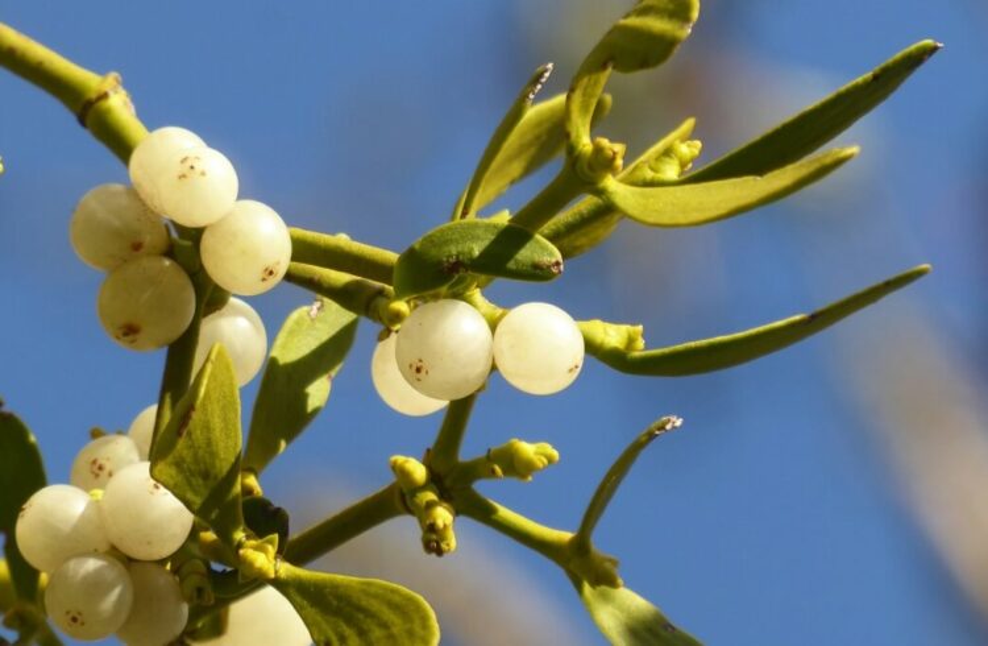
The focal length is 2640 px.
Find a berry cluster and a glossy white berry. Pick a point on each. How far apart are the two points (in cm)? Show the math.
Berry cluster: at (144, 243), depth ≈ 24.3 cm
Glossy white berry: at (444, 350), depth ≈ 22.8 cm
Gap across the image ≈ 3.0 cm
Depth gap = 24.3 - 22.8 = 1.5 cm
Distance = √(gap across the image² + depth gap²) = √(3.0² + 1.5²) = 3.4 cm
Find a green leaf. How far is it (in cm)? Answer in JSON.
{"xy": [744, 339], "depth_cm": 22.5}
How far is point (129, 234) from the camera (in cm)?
24.2
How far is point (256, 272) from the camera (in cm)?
23.3
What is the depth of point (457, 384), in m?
0.234
